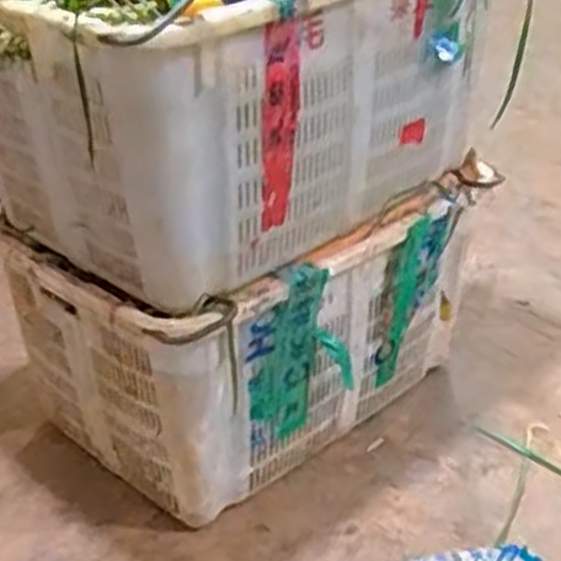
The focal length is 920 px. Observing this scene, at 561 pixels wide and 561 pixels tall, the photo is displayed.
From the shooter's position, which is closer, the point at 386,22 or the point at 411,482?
the point at 386,22

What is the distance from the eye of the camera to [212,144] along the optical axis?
1023mm

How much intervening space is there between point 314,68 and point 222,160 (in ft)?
0.507

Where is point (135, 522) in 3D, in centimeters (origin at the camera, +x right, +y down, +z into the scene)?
(-20.8, 34.8, 131.9)

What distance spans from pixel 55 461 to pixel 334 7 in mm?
812

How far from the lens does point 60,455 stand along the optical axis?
143.7cm

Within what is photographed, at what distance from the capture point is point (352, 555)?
4.102ft

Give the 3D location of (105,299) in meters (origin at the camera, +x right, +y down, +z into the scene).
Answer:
(-0.216, 0.024, 1.138)

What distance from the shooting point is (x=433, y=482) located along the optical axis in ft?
4.536

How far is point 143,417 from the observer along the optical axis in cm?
120.6

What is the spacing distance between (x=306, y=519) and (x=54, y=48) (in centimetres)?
73.9

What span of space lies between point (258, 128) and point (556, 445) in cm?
75.8

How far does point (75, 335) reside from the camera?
123.5cm

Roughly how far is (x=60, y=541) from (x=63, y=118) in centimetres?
59.7

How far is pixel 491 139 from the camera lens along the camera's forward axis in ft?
8.661

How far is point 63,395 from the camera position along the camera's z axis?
1357mm

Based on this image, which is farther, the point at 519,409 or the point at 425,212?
the point at 519,409

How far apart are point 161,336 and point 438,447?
22.19 inches

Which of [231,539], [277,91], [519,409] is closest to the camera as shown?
[277,91]

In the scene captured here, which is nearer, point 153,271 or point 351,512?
point 153,271

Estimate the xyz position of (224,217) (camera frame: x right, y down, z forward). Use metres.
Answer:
(-0.065, -0.074, 1.083)

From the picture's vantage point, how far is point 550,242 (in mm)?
2139

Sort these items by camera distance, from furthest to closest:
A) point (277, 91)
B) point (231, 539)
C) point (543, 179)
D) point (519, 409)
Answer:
point (543, 179)
point (519, 409)
point (231, 539)
point (277, 91)
